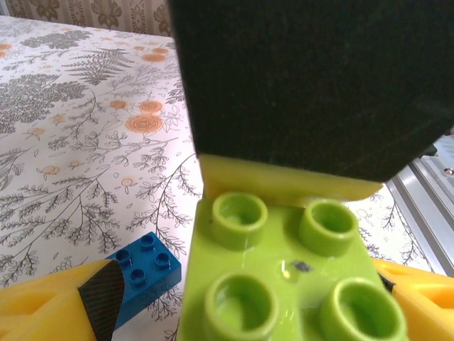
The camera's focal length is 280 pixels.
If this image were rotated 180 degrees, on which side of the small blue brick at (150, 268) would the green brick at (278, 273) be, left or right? Left.
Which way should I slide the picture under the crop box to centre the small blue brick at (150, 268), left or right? Right.
